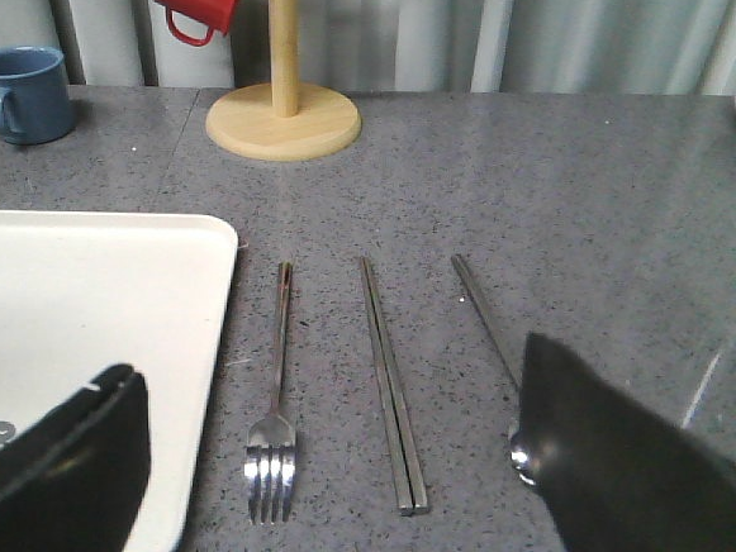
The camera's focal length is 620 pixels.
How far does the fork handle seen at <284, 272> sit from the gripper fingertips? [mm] I estimate 310 millimeters.
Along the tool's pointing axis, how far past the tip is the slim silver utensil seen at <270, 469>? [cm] The slim silver utensil seen at <270, 469>: 14.5 centimeters.
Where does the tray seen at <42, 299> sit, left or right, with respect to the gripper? Confirmed: left.
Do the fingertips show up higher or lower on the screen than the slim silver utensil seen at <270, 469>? In the photo, the fingertips appear higher than the slim silver utensil seen at <270, 469>.
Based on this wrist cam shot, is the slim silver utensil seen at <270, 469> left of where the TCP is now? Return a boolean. true
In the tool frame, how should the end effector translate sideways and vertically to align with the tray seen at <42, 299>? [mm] You'd move 185 millimeters left and 108 millimeters down.
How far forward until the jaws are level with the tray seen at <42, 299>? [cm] Approx. 26.0 centimeters.
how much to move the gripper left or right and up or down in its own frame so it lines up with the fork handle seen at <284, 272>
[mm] Move 34 millimeters left and 103 millimeters down.
